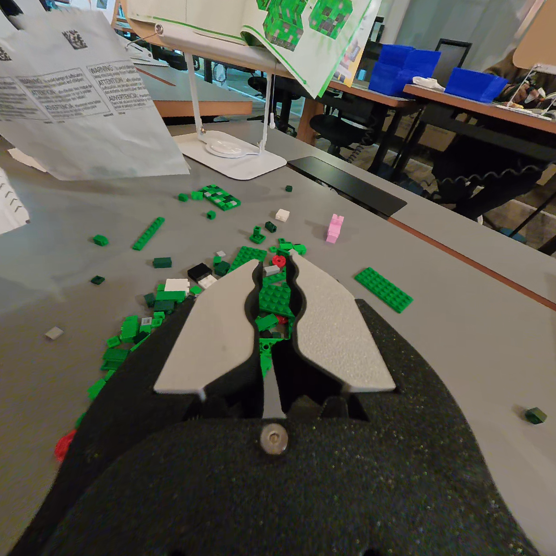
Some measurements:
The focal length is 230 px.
Point (420, 206) is further than point (79, 273) by how much? Reply in plain English.
Point (420, 206) is 246 mm farther back.
Is point (297, 418) more in the foreground than point (521, 323)? (yes/no)
Yes
Estimate the distance that separates point (178, 28) and point (455, 16). Reply in plain English.
Somewhere around 3864 mm.
Say which is more distant from the camera: point (31, 435) or point (178, 28). Reply in plain English.
The farther one is point (178, 28).
Distance from point (521, 323) to point (79, 273)? Reply in plain English.
Around 492 mm, point to point.
